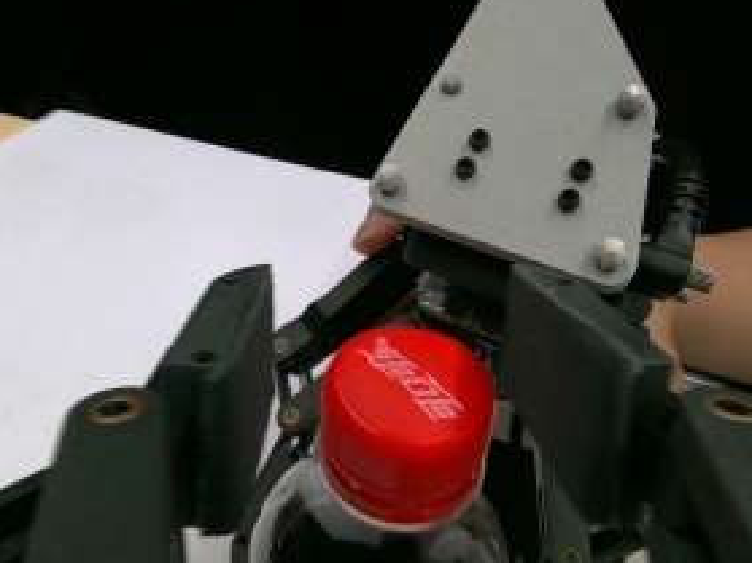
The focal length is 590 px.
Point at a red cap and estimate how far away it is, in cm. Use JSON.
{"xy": [405, 391], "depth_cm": 9.5}
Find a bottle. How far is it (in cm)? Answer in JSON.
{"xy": [378, 550], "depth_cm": 11.2}
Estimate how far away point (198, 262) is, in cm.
44.9
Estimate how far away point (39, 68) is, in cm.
121.5
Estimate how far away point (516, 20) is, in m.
0.13
